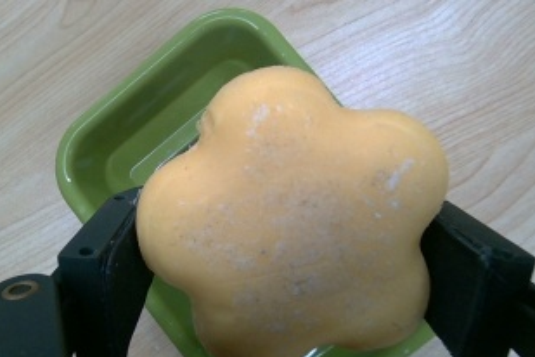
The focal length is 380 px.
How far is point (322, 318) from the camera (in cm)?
7.5
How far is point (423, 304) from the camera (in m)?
0.08
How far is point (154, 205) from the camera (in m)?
0.07
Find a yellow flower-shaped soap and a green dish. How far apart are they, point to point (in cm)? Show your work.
Yellow flower-shaped soap: pixel (284, 214), depth ≈ 6.9 cm
Green dish: pixel (137, 127), depth ≈ 14.3 cm
Gap in the image plane ≈ 5.6 cm
Depth gap = 14.3 − 6.9 = 7.4 cm
Straight-line distance = √(gap in the image plane² + depth gap²) = √(5.6² + 7.4²) = 9.3 cm
